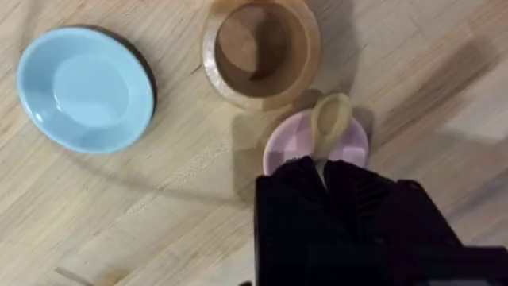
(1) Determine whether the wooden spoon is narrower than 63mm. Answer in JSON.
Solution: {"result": true}
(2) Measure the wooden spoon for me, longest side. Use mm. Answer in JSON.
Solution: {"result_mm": 42}
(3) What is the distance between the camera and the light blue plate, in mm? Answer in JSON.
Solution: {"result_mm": 185}
